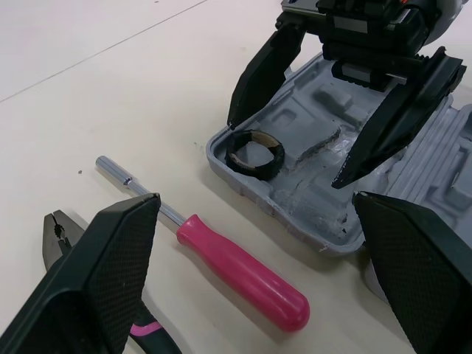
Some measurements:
- Determine whether the black tape roll at (268, 171) is wider than 6 centimeters. Reply YES or NO.
= NO
- Checking: how far is the black tape roll at (268, 171) from my camera right now (centimetres)?
= 20.0
